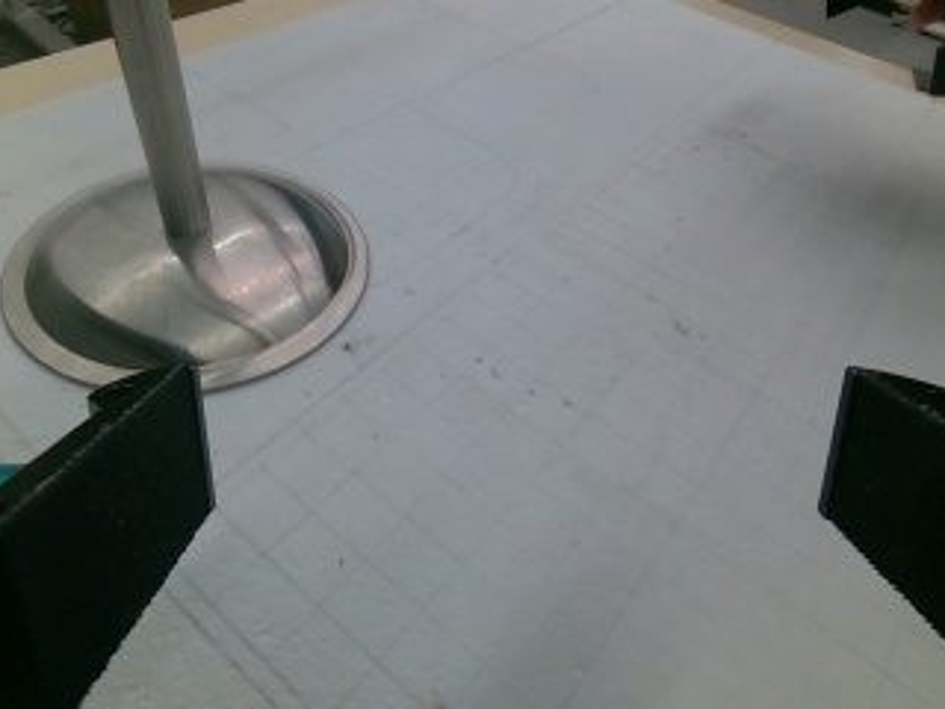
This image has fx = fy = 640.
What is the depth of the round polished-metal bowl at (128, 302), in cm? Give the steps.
Physical size ~ 14.4 cm
Edge pixels: (4, 277), (364, 277)
Size in the image = 364 - 4 = 360 px
Distance = focal length * physical size / size in the image = 640 * 14.4 / 360 = 25.6 cm
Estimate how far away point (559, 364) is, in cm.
26.4
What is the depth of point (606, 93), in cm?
43.3
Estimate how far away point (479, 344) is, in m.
0.27
